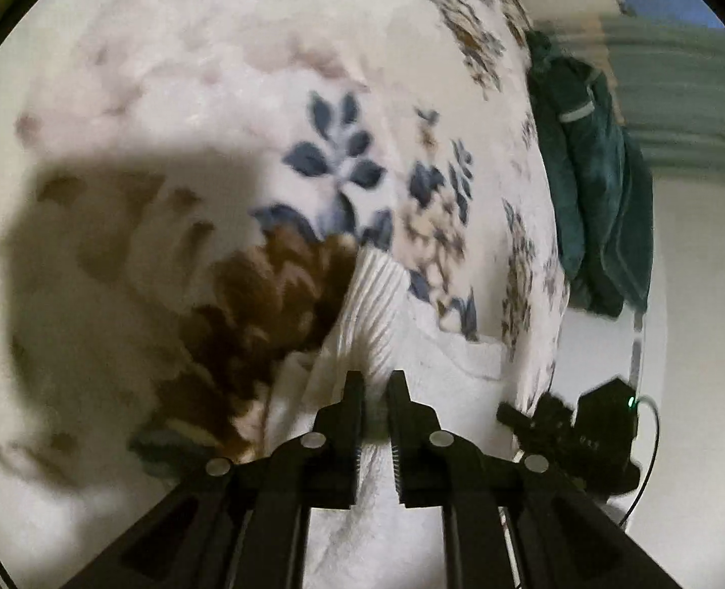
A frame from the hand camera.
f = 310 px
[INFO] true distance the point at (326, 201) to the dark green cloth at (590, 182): 74 cm
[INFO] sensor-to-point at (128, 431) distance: 8 cm
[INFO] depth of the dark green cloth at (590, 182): 56 cm
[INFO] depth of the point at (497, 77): 36 cm
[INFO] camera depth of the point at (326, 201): 15 cm
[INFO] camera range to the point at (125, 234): 8 cm
